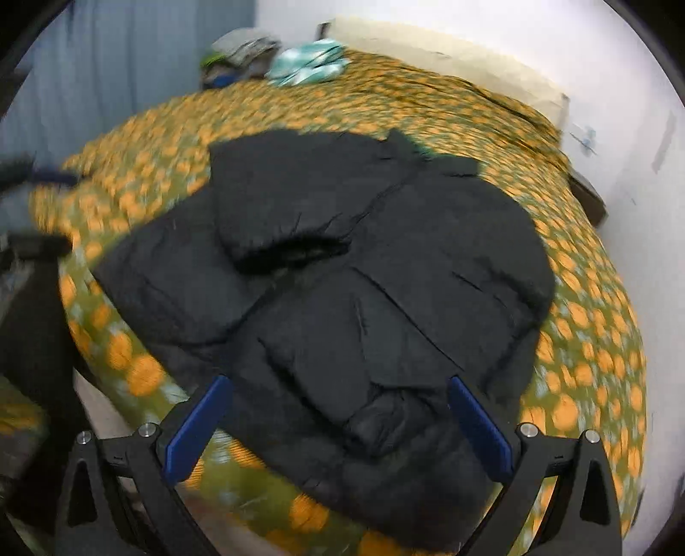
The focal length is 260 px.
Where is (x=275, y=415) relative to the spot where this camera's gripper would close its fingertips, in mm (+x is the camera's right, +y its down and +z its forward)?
(-46, 51, 49)

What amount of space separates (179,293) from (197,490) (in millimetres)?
189

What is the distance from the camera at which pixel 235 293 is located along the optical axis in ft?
0.79

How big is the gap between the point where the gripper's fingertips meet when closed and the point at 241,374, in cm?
10.2

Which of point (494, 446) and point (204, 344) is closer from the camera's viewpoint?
point (494, 446)

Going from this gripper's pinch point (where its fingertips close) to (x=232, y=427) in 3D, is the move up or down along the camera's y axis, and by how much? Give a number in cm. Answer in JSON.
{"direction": "down", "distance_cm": 6.4}

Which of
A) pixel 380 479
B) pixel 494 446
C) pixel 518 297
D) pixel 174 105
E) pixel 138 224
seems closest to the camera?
pixel 494 446

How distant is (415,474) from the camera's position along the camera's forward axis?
15.2 centimetres

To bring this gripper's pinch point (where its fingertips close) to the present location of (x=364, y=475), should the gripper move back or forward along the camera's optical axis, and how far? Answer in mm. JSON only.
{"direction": "forward", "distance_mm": 25}

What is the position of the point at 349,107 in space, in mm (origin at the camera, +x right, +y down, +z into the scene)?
(51, -690, 790)

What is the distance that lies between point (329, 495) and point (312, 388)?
8.5 cm

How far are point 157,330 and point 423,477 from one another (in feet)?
0.86

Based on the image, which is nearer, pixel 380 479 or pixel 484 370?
pixel 380 479

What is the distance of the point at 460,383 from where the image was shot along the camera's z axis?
101 millimetres

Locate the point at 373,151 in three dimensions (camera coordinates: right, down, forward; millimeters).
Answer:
(72, -283, 457)

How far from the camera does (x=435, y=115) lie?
0.90 metres

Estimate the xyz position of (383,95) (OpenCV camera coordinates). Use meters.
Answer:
(0.230, -0.971, 0.991)

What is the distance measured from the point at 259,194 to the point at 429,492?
330 mm

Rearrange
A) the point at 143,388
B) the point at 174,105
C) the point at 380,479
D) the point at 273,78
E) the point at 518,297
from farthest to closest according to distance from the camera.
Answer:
the point at 273,78 → the point at 174,105 → the point at 518,297 → the point at 143,388 → the point at 380,479

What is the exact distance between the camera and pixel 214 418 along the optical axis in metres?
0.09

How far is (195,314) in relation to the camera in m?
0.22

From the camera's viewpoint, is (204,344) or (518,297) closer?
(204,344)

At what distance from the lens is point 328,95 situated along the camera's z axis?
2.944 feet

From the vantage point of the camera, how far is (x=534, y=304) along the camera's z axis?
268mm

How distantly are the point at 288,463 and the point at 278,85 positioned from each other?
154.4 centimetres

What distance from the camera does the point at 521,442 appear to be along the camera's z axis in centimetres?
6.1

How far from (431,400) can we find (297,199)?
23.8 centimetres
